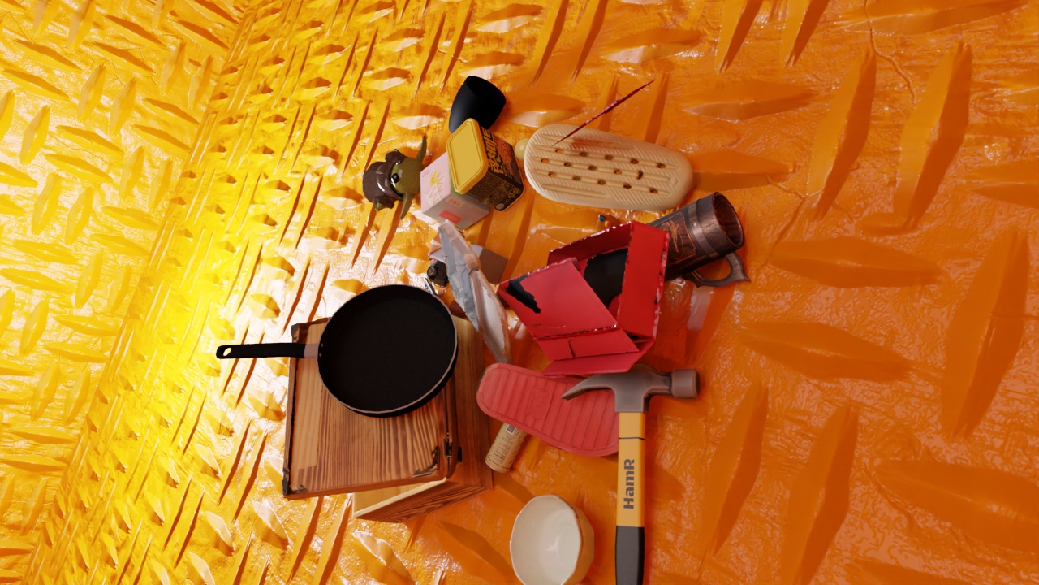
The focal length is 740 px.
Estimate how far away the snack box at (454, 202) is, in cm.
130.8
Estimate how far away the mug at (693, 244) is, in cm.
91.7
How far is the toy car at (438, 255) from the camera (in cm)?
131.7
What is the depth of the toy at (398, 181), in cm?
149.1
